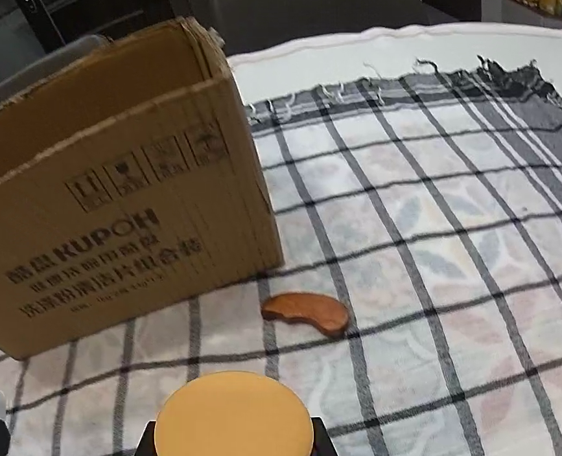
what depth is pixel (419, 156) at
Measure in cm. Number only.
34.7
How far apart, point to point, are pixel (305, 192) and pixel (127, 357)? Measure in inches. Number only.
7.5
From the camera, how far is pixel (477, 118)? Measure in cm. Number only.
38.3
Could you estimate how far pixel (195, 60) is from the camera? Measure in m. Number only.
0.295
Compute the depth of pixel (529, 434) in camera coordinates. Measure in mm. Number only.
174
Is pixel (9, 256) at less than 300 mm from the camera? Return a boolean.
true
